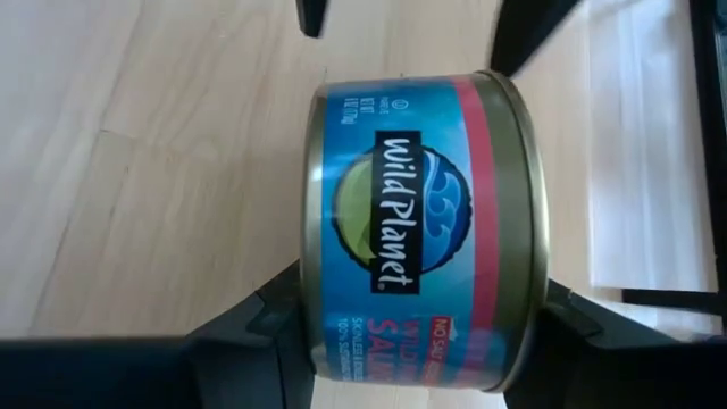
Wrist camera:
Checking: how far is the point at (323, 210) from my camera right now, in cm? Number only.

6.9

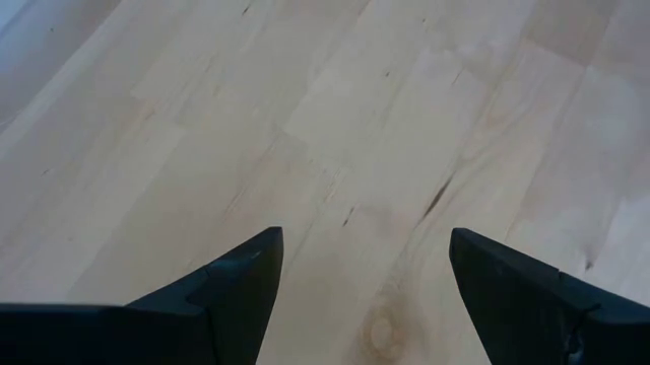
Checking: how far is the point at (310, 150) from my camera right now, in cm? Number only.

19.2

